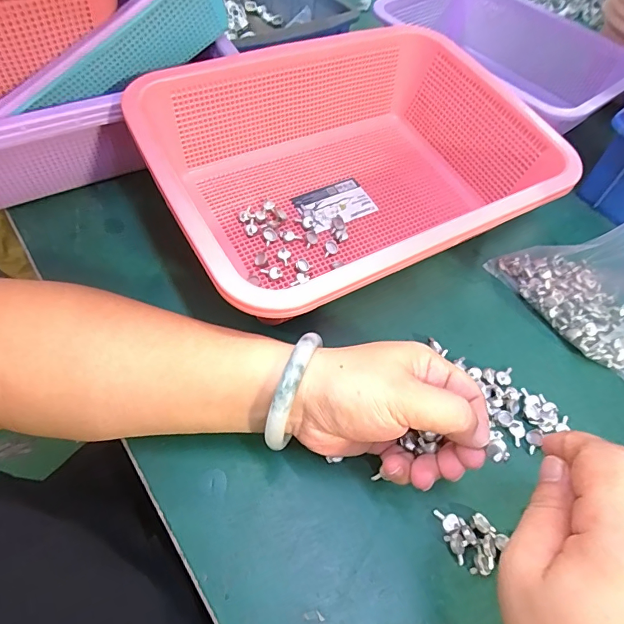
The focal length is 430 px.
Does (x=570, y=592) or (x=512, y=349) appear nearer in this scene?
(x=570, y=592)

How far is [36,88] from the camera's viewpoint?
0.299 m

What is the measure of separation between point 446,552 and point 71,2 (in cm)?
40.8

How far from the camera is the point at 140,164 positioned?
1.285 ft

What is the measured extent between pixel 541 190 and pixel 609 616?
25.7 centimetres

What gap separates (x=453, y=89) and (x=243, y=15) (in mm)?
339

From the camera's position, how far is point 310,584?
0.239 m

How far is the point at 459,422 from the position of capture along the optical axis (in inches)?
8.23

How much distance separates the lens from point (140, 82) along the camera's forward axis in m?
0.315

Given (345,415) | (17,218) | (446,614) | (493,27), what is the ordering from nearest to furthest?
(345,415), (446,614), (17,218), (493,27)

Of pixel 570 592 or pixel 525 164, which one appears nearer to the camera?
pixel 570 592

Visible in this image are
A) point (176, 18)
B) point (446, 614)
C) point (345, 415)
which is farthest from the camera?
point (176, 18)

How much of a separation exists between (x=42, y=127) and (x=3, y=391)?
7.39 inches

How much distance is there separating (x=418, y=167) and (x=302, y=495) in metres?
0.319

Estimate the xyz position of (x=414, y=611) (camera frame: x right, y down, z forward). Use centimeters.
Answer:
(5.6, 16.3, 23.6)

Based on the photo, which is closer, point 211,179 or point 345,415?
point 345,415

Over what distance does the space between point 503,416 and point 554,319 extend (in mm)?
102

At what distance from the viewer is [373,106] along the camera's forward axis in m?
0.442

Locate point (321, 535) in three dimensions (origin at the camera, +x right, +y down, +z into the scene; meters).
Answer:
(0.006, 0.130, 0.253)

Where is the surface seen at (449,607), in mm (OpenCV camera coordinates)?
(76, 163, 239)

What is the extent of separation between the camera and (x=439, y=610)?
0.779ft

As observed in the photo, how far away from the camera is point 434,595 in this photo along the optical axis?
0.792 feet

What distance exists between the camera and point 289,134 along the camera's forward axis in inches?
16.20
